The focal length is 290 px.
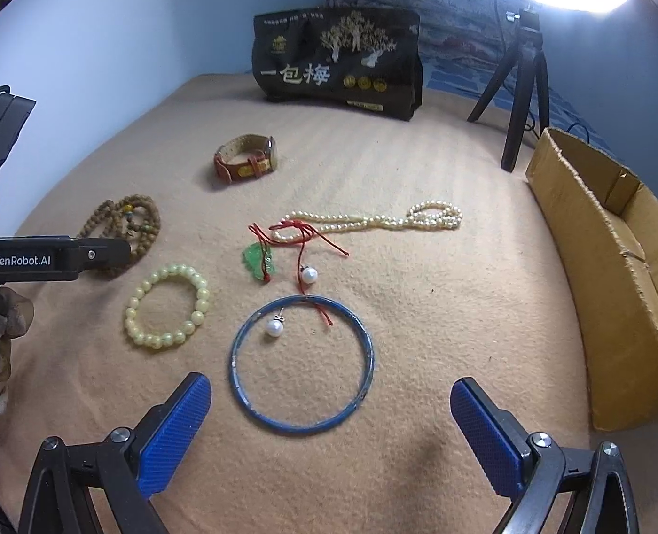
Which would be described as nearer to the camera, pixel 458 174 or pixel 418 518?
pixel 418 518

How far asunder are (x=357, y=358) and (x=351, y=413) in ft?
0.089

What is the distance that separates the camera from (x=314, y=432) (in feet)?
0.363

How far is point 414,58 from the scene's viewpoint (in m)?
0.256

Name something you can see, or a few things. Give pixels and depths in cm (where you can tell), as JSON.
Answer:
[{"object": "red cord", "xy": [301, 256]}, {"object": "blue bangle", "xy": [301, 365]}, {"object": "pearl necklace", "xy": [374, 221]}, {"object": "cardboard box", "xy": [627, 293]}, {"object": "red-strapped watch", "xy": [245, 158]}, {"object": "loose pearl earring", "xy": [275, 326], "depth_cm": 13.9}]

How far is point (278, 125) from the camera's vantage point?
1.003 feet

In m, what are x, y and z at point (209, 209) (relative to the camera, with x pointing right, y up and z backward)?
(-0.093, 0.047, -0.210)

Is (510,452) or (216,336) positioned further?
(216,336)

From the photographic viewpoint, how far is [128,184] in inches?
9.91

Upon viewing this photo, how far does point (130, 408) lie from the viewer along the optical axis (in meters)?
0.114

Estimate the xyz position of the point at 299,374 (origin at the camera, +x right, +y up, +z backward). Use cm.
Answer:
(-1.4, -5.0, -12.8)

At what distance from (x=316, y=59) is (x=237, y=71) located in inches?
17.81

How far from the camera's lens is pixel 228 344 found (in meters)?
0.138

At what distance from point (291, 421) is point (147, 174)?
0.941ft

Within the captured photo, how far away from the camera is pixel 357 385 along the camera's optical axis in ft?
0.407

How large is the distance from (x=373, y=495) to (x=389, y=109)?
14.63 inches

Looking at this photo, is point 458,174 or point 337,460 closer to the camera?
point 337,460

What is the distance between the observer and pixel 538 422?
0.102m
